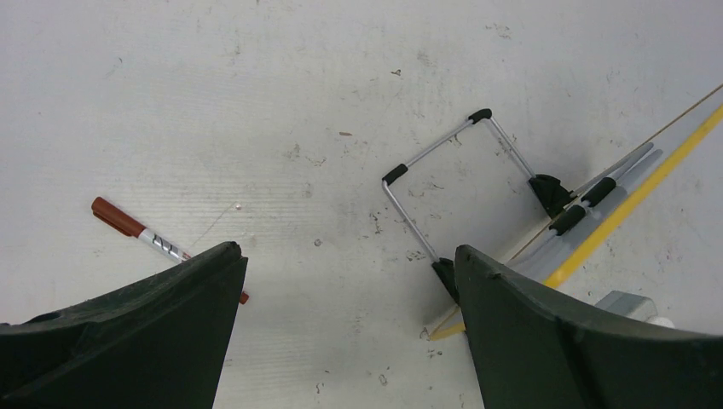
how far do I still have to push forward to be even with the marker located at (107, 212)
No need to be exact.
about 4in

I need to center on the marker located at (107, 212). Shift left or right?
left

